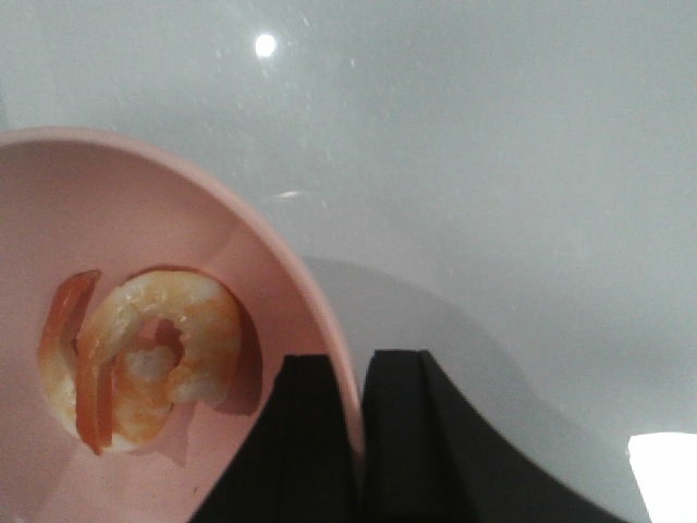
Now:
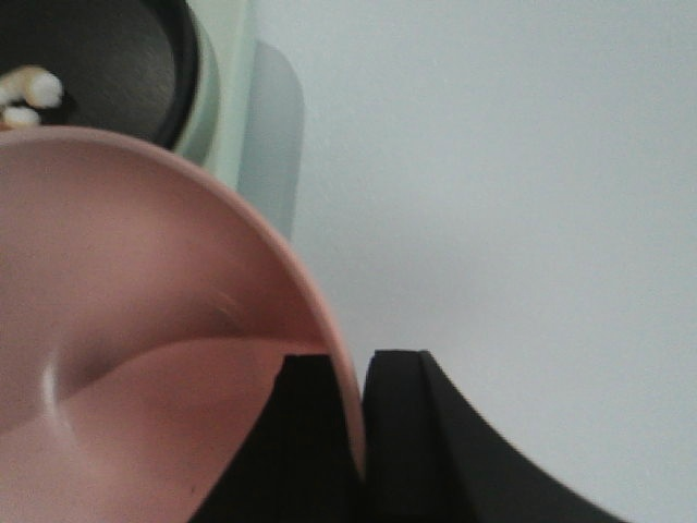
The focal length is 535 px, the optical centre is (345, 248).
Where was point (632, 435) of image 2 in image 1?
[544, 314]
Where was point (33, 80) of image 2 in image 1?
out of view
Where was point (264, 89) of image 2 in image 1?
out of view
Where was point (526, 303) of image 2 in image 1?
[343, 169]
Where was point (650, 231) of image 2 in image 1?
out of view
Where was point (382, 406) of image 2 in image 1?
on the gripper
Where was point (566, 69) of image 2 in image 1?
out of view
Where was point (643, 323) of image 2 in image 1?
[520, 133]
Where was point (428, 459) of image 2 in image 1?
on the gripper
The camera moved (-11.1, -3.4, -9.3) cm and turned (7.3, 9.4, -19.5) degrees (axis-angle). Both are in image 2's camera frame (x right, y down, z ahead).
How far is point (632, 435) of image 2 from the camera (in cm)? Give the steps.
Match in image 1: (544, 314)
Lens distortion: small
Corrected for the turn = (544, 314) rotated by (-7.3, -9.4, 19.5) degrees = (411, 427)
Parallax in x = 411 - 632 = -221 px
Pixels from centre = 411 - 345 = 66 px
Depth = (focal length * move right - pixels from centre * move ahead) / parallax = (535 * (-11.1) - 66 * (-9.3)) / (-221) = (-5938.5 - (-613.8)) / (-221) = -5324.7 / (-221) = 24.1 cm
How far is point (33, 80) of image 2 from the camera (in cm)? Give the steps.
Match in image 1: out of view, so can't triangulate
Estimated depth ~ 23.7 cm
